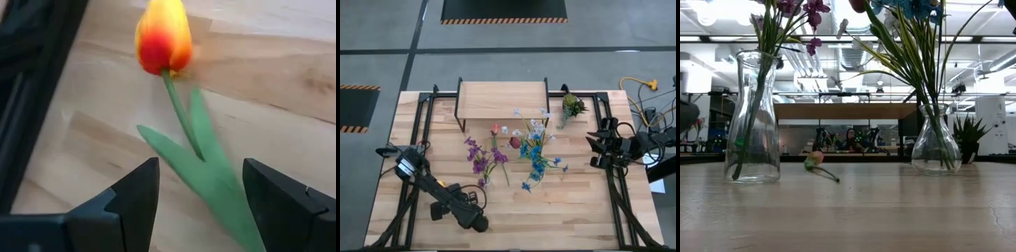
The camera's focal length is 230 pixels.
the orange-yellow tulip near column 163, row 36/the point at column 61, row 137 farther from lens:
the point at column 61, row 137
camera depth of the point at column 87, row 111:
0.18 meters
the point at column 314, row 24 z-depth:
0.11 meters
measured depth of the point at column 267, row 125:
0.12 meters
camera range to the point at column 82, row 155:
0.18 meters
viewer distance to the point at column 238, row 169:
0.12 meters
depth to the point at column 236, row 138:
0.13 meters
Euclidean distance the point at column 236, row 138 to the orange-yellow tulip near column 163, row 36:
0.07 meters
